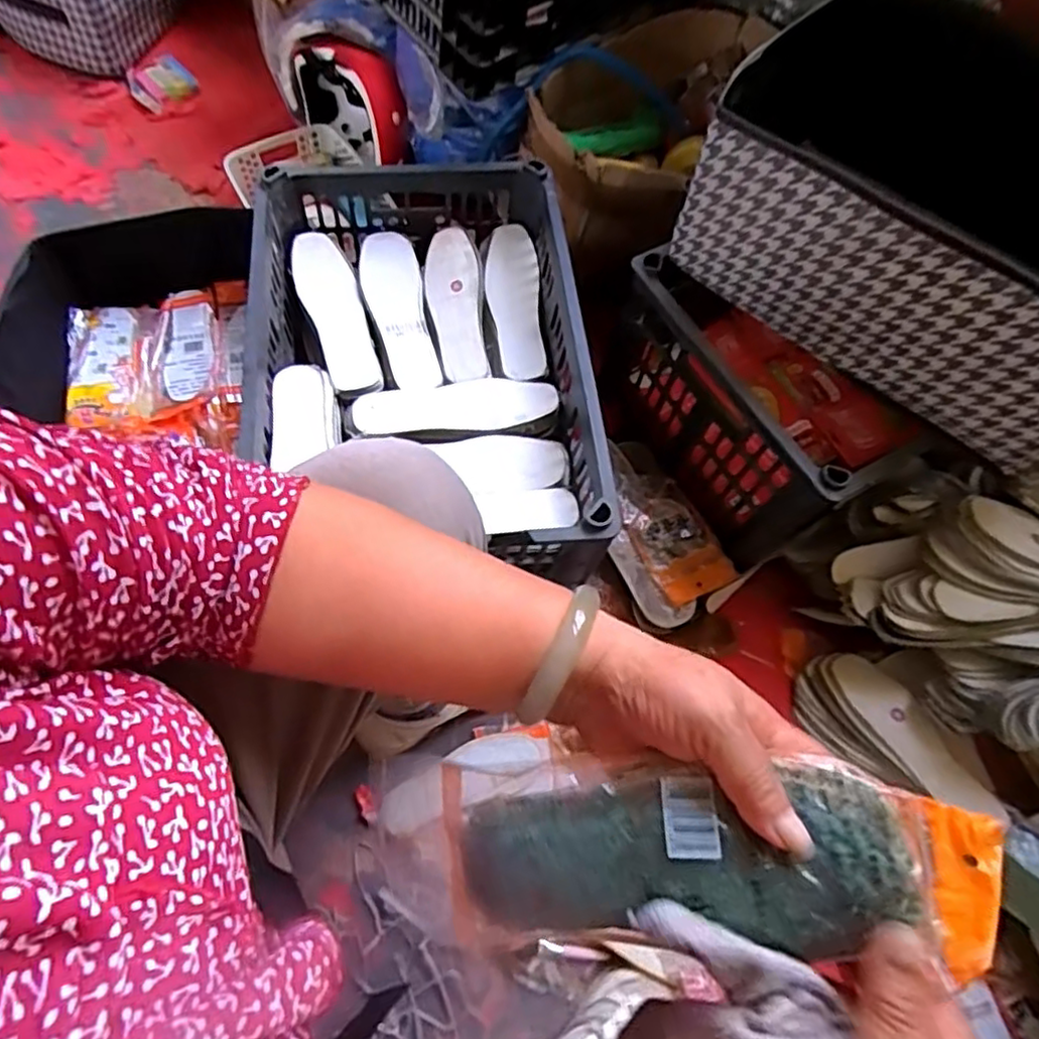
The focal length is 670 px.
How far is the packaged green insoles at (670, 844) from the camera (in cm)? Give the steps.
Edge pixels: (448, 837), (1002, 879)
Actual size: about 23.7 cm
Apparent size = sqrt((1002 - 448)^2 + (879 - 837)^2) = 556 px
Distance = focal length * actual size / apparent size = 670 * 23.7 / 556 = 28.6 cm
